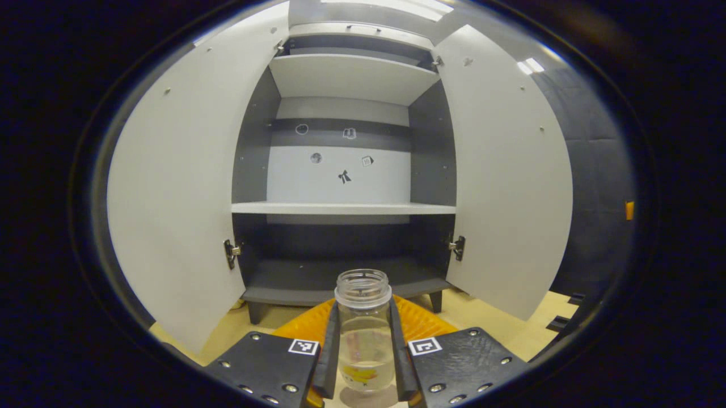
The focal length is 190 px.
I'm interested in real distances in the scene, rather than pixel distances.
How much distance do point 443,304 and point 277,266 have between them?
20.16 inches

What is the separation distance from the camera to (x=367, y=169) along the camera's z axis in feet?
1.980

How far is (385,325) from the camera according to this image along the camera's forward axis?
96 millimetres

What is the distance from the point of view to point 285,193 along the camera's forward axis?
1.809 ft

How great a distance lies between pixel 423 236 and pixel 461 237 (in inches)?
7.28

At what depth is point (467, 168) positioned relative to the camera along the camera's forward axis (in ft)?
1.092

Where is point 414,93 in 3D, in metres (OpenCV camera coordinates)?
(0.186, -0.462, 0.508)

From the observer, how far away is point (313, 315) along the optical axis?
0.105 metres

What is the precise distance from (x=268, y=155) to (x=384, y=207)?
444 millimetres

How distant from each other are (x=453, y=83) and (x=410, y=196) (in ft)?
1.508

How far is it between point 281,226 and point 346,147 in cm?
36.6

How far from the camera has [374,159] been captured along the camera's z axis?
0.605 meters

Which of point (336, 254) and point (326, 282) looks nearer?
point (326, 282)

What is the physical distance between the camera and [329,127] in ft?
1.841

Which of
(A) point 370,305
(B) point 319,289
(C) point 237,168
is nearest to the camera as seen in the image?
(A) point 370,305

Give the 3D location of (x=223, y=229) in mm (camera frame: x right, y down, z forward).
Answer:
(-240, 43, 245)

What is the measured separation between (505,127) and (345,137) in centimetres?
49.0

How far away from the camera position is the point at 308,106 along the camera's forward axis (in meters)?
0.537

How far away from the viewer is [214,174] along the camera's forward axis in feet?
0.685

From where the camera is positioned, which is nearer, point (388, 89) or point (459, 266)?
point (459, 266)

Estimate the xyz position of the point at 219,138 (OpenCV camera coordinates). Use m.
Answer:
(-0.230, -0.127, 0.204)

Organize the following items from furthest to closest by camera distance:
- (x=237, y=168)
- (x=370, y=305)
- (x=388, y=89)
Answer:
1. (x=388, y=89)
2. (x=237, y=168)
3. (x=370, y=305)
